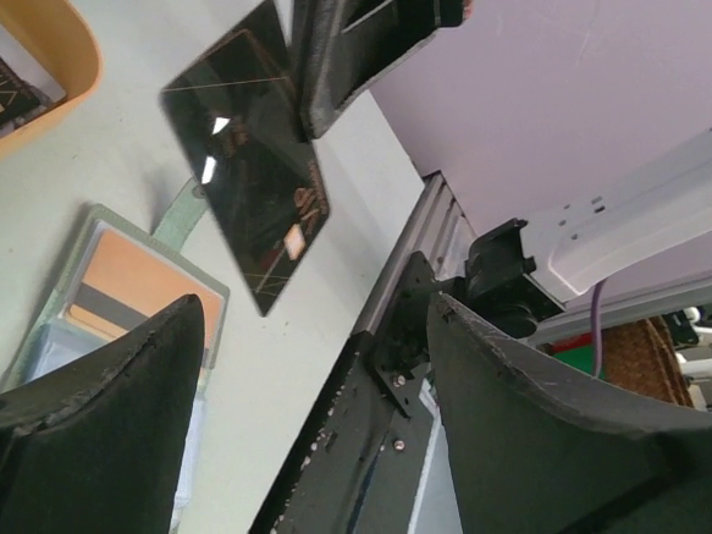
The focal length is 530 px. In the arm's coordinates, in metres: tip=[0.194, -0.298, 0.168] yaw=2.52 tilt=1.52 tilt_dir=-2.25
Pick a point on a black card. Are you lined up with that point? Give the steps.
Black card: pixel (228, 100)
Going straight down, the gripper lands at: (44, 415)
Offset right in the image: about -0.046 m, after correcting for the viewing angle (in raw pixels, the point is right of the landing spot)
Offset up in the image: about 0.038 m
Image right, in the arm's axes = (cos(yaw), sin(yaw)) = (cos(2.52), sin(2.52)) = (-0.813, 0.582)
Image up, in the arm's axes = (-sin(yaw), cos(yaw)) = (-0.582, -0.813)
Move = offset right * image right + offset up * image up = -0.046 * (-0.813, 0.582) + 0.038 * (-0.582, -0.813) = (0.015, -0.058) m
Goal = tip + move = (0.194, -0.298) + (0.015, -0.058) = (0.209, -0.356) m
Distance to move = sqrt(0.015^2 + (-0.058)^2) = 0.060 m
Lined up (within 0.02 m)? 0.060 >= 0.02, so no
